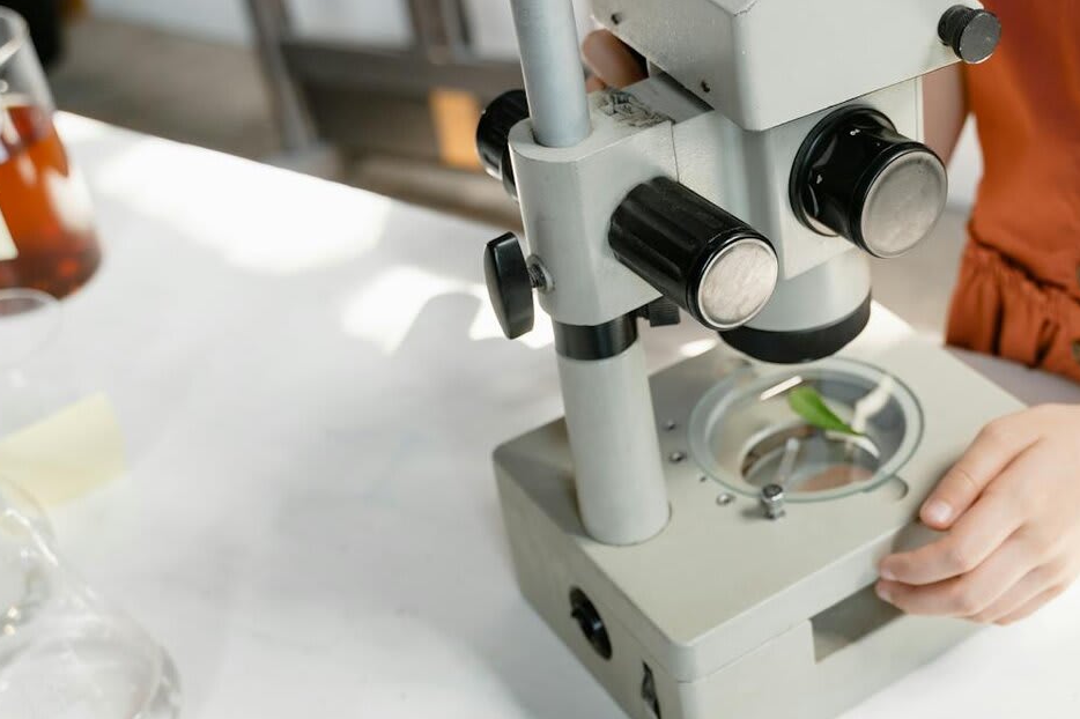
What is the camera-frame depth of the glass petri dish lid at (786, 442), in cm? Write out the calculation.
Opposite edges: (686, 438), (922, 424)
Physical size parallel to the image plane ≈ 12.0 cm
Size in pixels = √((922 − 686)² + (438 − 424)²) = 236 px
Focal length ≈ 1470 px
Distance from the camera = focal length × physical size ÷ size in pixels = 1470 × 12.0 ÷ 236 = 74.7 cm
